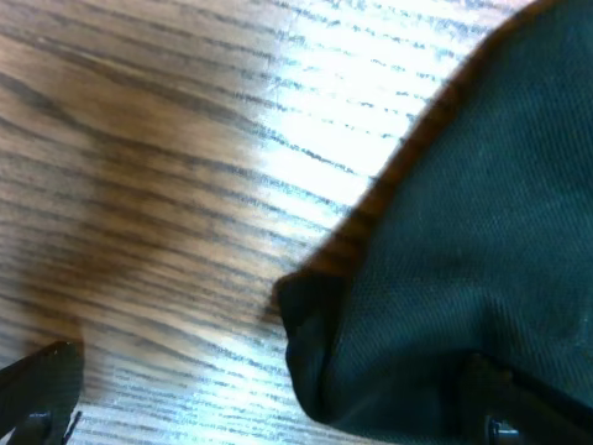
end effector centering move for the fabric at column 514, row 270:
Right 0.060 m / up 0.019 m
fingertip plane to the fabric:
0.013 m
